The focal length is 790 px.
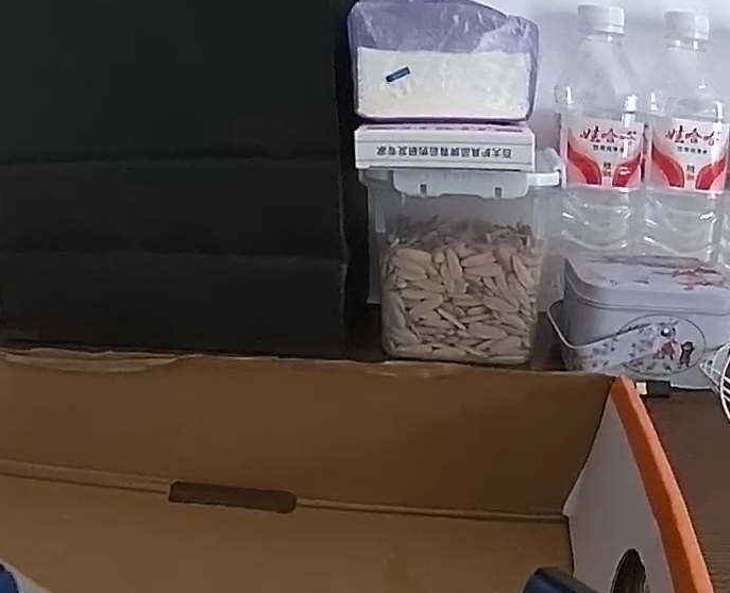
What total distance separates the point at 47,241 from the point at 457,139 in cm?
29.2

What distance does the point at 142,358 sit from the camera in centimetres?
32.9

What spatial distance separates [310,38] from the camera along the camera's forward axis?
44.5cm

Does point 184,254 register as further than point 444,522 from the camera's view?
Yes

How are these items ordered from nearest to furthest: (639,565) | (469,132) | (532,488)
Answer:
(639,565), (532,488), (469,132)

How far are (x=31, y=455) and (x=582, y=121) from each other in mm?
393

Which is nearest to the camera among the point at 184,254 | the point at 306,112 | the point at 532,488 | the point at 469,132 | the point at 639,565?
the point at 639,565

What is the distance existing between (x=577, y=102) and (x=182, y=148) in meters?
0.26

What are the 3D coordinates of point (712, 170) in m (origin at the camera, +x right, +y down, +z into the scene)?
(0.238, -0.090, 0.499)

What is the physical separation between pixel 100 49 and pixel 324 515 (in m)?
0.33

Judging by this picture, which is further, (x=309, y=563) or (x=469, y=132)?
(x=469, y=132)

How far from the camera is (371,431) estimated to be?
324 mm

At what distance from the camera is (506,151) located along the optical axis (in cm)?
41.4

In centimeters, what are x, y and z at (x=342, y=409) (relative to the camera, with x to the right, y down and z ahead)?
(-0.9, 4.6, 32.2)

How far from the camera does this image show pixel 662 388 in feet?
1.48

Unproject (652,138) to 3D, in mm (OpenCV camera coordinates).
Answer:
(196, -110, 506)

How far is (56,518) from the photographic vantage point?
0.32 meters

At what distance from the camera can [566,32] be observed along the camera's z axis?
53.0cm

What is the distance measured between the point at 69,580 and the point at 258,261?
0.837ft

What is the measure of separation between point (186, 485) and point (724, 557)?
24.2 cm

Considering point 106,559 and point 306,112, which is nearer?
point 106,559

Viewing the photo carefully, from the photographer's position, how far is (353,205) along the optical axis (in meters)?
0.49

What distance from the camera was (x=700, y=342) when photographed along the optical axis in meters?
0.45
